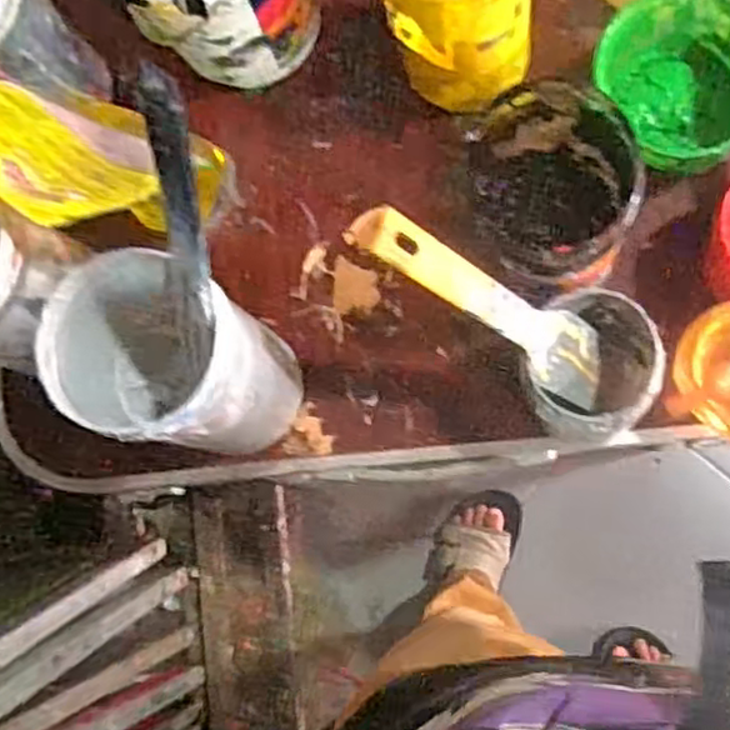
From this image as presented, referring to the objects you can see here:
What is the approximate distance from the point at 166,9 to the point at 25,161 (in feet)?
0.44

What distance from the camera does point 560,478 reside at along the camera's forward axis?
1.20 meters

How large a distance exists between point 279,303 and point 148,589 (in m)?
0.62

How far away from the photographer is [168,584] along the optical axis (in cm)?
114.7

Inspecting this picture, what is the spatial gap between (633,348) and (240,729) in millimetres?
846

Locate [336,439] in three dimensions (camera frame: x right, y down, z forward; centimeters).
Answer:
(-1.5, 5.3, 57.8)

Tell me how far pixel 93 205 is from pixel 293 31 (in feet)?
0.72

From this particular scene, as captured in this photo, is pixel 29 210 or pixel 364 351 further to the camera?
pixel 364 351

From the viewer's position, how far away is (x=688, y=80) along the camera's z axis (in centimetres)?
55.3

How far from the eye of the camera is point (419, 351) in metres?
0.57

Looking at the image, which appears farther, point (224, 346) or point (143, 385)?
point (143, 385)

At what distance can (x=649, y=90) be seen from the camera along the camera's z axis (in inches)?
21.95

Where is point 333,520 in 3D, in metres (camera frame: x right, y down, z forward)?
(-0.040, 0.243, 1.279)

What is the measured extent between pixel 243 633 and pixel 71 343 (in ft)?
2.50

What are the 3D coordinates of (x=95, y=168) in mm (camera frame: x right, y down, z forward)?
(-147, -110, 520)

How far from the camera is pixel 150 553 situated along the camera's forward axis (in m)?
1.14

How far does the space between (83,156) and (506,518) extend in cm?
82.7

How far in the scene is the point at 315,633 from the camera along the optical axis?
124.5 centimetres

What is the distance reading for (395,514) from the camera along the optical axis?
1269 mm

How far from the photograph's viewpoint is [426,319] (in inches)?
22.60

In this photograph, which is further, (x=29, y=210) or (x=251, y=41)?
(x=251, y=41)
